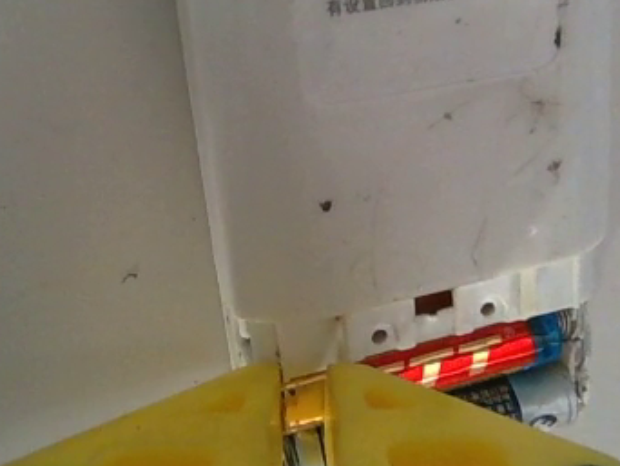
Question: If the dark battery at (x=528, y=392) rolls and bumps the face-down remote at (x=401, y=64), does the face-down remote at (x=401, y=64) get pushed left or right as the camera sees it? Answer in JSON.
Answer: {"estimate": "left"}

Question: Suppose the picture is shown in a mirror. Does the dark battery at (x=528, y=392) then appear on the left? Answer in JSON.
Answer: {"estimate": "yes"}

